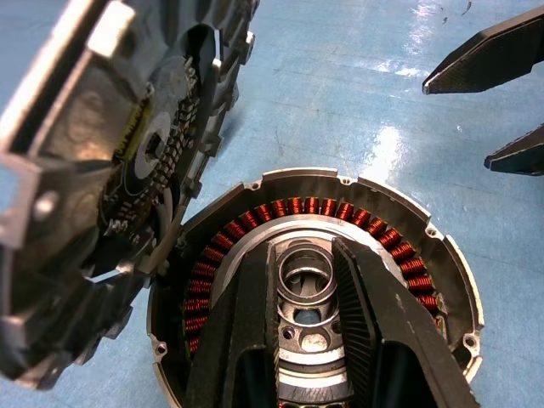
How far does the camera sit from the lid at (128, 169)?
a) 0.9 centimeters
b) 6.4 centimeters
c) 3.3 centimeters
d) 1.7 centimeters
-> b
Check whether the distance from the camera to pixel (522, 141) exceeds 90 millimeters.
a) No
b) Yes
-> b
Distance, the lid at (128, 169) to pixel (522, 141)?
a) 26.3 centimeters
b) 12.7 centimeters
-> b
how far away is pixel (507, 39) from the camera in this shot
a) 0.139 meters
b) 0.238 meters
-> a
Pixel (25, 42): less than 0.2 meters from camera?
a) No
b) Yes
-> a
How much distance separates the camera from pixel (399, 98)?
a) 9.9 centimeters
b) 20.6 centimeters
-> b
